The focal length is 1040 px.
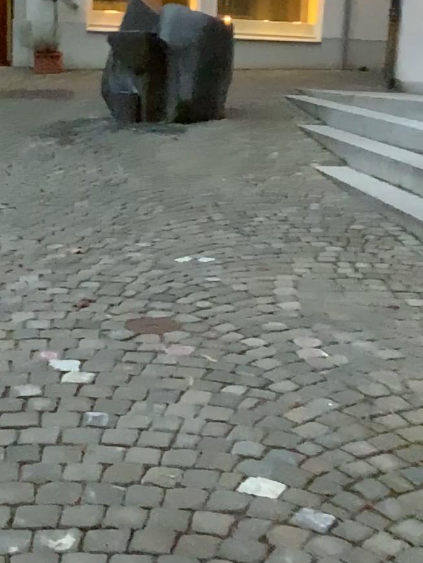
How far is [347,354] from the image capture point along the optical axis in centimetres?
365

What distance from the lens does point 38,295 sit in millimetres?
4218

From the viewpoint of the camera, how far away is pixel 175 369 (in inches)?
137

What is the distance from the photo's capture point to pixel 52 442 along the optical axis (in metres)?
2.92

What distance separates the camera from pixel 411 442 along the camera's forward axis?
9.75 feet

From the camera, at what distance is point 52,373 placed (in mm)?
3400

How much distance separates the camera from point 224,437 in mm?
2984

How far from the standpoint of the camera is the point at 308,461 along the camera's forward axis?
9.33 ft
